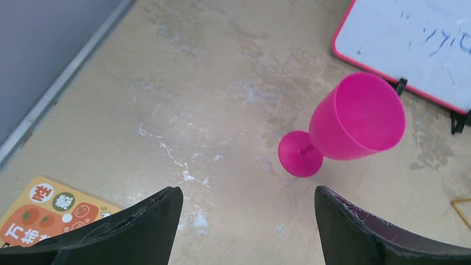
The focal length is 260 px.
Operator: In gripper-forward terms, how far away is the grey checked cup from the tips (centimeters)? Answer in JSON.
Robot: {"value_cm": null}
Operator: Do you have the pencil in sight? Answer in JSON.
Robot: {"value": false}
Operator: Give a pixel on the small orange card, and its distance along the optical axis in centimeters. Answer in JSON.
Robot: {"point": [48, 209], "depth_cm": 29.0}
